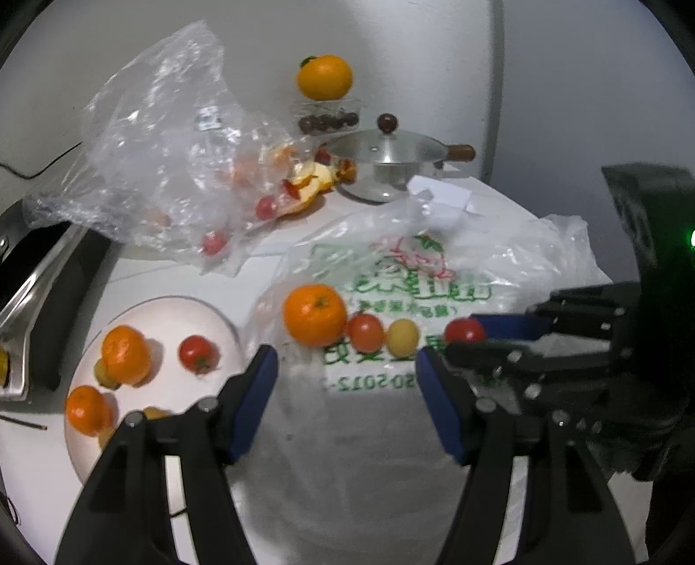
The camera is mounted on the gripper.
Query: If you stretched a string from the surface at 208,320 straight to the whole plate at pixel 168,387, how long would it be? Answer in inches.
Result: 2.5 in
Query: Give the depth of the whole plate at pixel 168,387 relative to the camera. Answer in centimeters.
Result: 15.8 cm
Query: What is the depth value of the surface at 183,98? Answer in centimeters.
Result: 19.7 cm
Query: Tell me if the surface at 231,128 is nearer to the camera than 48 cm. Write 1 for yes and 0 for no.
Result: 1
